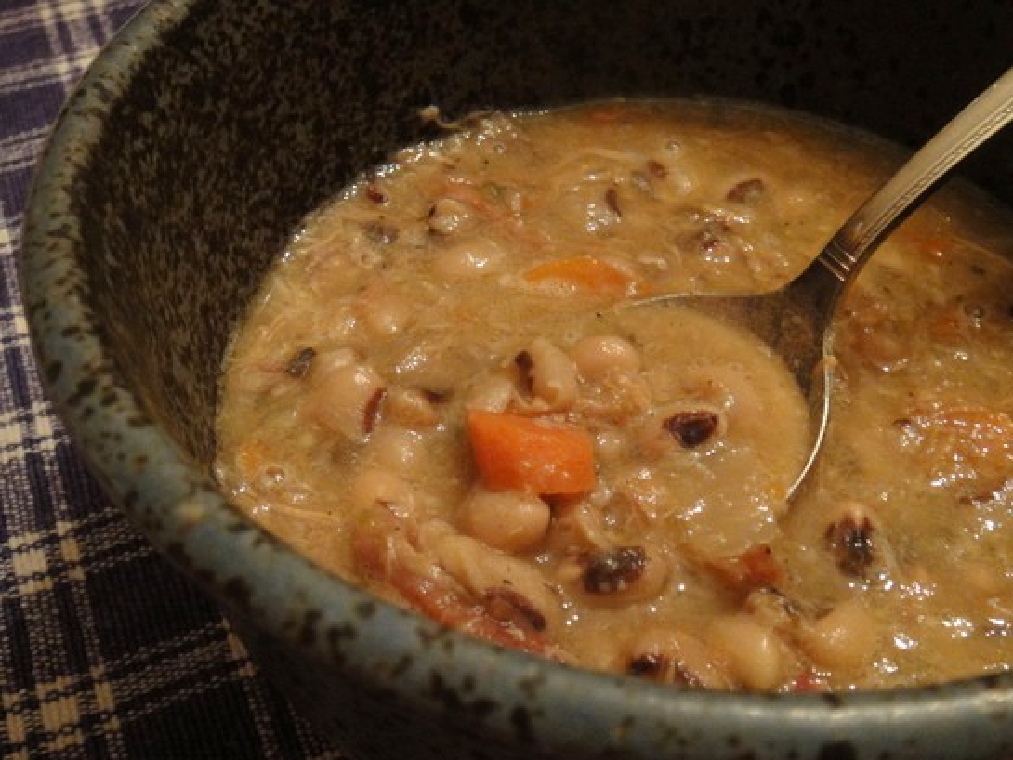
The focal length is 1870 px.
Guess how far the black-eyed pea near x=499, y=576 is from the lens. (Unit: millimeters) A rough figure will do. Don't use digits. two hundred millimetres
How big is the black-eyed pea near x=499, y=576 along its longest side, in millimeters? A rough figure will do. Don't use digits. sixteen millimetres
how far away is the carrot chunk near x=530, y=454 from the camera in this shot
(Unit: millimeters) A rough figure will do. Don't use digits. two hundred eleven millimetres
